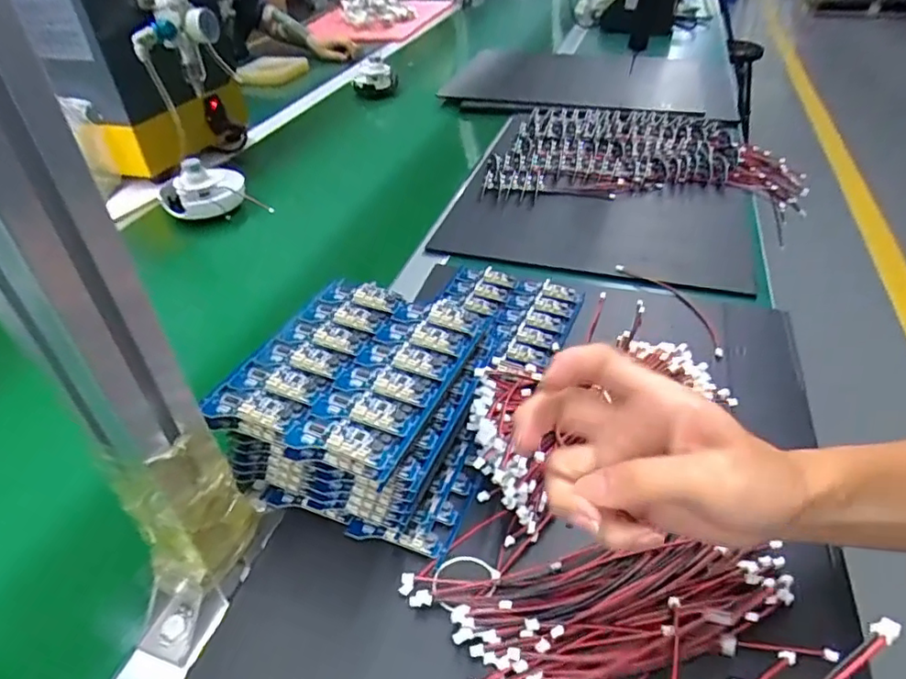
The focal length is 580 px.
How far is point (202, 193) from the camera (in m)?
0.724
